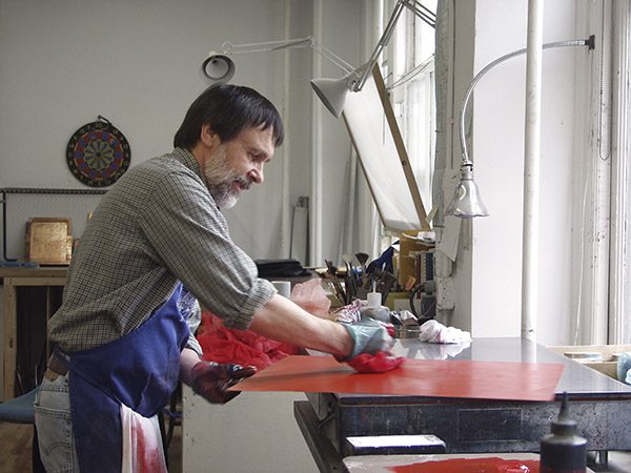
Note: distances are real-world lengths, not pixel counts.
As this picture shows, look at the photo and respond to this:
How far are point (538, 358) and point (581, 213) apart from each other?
101cm

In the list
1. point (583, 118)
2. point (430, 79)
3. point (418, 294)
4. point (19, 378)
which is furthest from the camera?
point (19, 378)

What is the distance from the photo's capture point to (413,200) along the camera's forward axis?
3.68m

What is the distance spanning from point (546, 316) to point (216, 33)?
4.36m

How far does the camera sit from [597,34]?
2.66m

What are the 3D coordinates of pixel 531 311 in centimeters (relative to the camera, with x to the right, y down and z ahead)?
(61, 21, 246)

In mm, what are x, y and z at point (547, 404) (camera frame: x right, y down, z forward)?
(418, 302, 1582)

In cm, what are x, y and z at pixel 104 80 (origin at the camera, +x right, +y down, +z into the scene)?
(-155, -115, 646)

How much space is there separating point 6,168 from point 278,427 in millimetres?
4200

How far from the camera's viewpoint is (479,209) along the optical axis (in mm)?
2480

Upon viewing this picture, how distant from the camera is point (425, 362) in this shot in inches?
73.0

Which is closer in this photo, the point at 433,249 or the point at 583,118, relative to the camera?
the point at 583,118

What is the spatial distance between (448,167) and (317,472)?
115 centimetres

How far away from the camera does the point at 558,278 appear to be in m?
2.84

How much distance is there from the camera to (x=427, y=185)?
15.2ft

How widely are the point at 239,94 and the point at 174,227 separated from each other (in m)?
0.41

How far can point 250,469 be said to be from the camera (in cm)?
291

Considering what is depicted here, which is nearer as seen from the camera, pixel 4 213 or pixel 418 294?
pixel 418 294

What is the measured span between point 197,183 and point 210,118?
0.79 feet

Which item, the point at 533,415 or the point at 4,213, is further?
the point at 4,213

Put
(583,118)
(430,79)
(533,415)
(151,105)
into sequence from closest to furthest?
(533,415) < (583,118) < (430,79) < (151,105)

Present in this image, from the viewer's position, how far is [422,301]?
3.21 m

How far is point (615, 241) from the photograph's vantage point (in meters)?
2.65
